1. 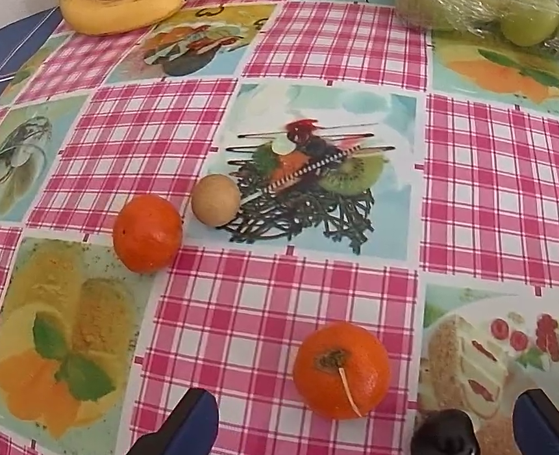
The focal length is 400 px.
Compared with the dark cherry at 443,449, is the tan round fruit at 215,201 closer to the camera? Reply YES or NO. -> NO.
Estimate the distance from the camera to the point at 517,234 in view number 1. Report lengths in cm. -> 18.0 centimeters.
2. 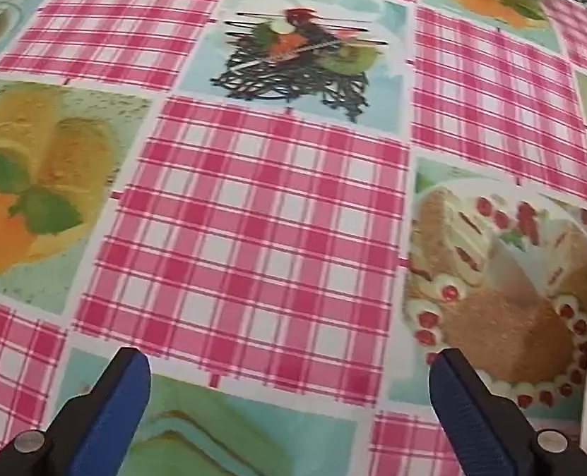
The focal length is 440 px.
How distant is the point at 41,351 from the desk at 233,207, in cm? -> 10.1 centimeters.
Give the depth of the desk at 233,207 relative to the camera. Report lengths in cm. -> 18.3 centimeters.
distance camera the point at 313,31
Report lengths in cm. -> 23.4 centimeters.
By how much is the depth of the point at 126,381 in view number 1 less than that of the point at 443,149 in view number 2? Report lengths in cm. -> 3.4 centimeters.
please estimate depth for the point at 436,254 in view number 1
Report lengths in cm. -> 18.0 centimeters.
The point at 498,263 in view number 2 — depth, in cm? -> 18.5 centimeters.
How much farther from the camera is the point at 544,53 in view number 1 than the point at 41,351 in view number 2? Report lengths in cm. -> 10.4 centimeters.
